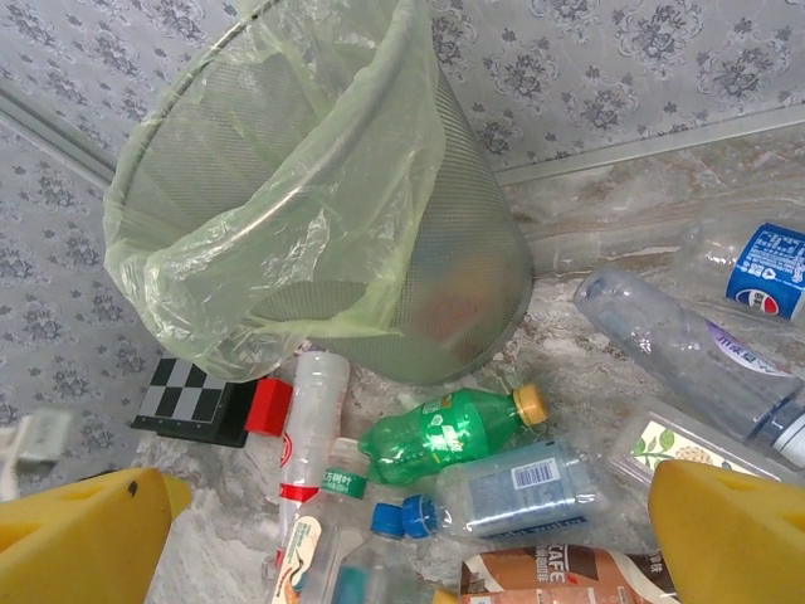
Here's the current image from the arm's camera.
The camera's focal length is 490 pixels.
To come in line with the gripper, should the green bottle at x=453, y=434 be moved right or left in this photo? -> Left
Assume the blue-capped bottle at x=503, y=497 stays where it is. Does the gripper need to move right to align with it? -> Yep
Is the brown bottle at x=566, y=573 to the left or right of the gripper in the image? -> Right
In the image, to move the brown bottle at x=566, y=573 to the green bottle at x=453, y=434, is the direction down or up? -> Up
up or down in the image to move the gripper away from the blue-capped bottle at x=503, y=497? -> Up
